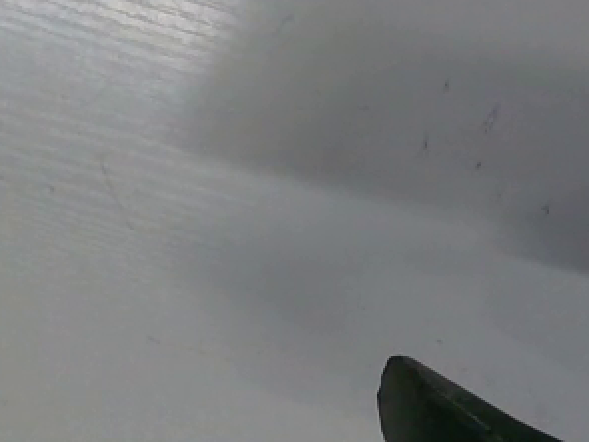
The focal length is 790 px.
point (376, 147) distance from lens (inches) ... 6.9
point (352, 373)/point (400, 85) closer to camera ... point (400, 85)
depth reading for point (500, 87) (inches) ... 6.4
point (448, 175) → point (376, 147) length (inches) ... 0.6
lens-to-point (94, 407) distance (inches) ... 9.4
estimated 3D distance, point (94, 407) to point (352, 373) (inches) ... 3.4
